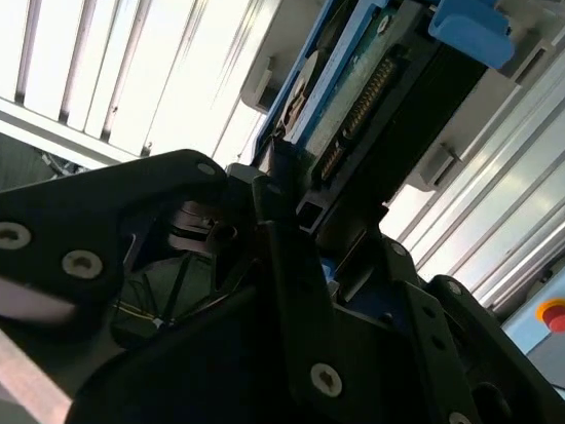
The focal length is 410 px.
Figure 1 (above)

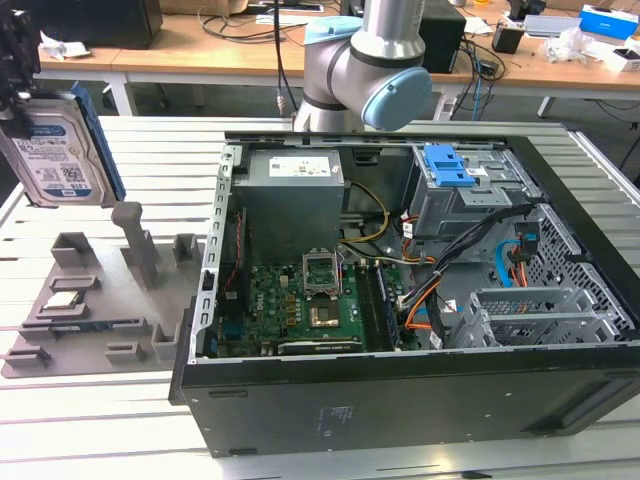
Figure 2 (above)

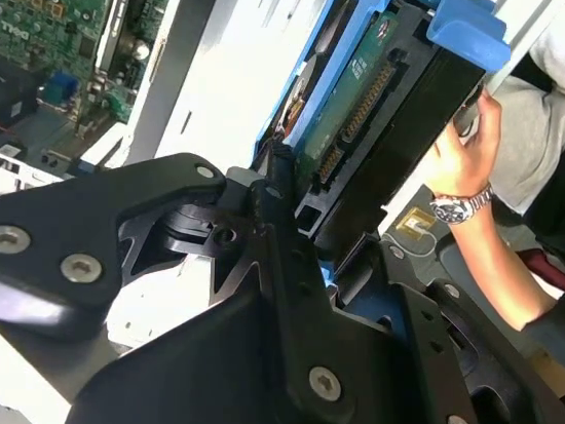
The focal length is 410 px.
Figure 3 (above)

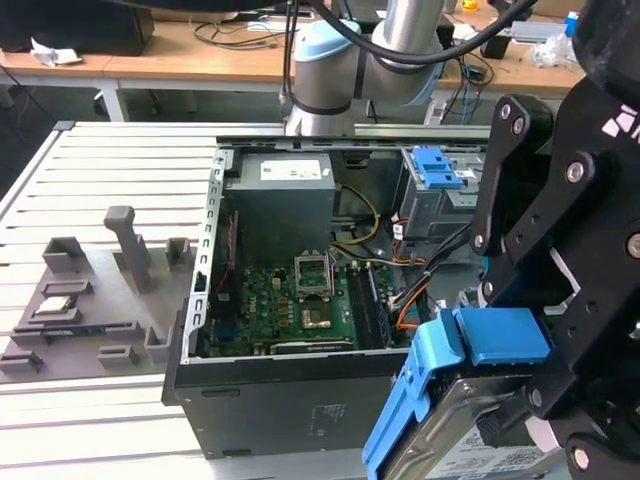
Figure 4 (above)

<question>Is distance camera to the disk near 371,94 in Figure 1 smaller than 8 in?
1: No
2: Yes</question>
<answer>2</answer>
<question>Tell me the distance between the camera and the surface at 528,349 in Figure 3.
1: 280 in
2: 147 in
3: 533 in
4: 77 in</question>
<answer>4</answer>
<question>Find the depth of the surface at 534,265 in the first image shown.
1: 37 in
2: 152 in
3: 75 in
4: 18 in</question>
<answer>4</answer>
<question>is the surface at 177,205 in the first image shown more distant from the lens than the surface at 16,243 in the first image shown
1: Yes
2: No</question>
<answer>1</answer>
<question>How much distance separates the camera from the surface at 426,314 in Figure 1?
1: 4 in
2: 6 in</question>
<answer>1</answer>
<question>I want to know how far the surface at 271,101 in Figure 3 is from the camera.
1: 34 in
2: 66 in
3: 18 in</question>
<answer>3</answer>
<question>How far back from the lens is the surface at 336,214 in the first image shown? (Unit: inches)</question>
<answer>5 in</answer>
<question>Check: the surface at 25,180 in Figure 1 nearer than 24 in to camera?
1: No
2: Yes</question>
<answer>1</answer>
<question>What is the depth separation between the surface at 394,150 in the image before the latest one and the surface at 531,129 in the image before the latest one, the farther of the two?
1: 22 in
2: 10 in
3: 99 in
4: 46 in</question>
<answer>1</answer>
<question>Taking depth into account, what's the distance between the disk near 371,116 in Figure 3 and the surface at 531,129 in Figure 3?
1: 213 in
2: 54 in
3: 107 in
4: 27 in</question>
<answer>4</answer>
